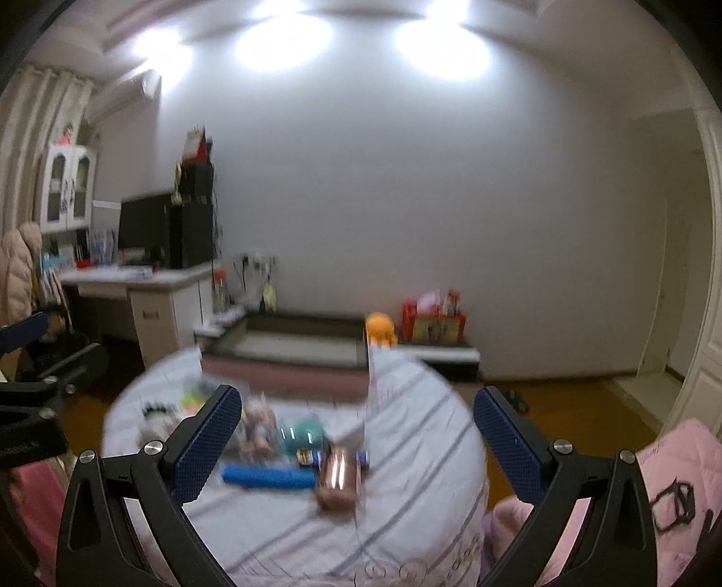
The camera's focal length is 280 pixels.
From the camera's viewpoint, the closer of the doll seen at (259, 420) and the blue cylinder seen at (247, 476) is the blue cylinder.
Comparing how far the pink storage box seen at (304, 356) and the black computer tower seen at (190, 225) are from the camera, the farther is the black computer tower.
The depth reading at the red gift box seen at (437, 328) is 1.43 m.
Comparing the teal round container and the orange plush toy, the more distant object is the orange plush toy.
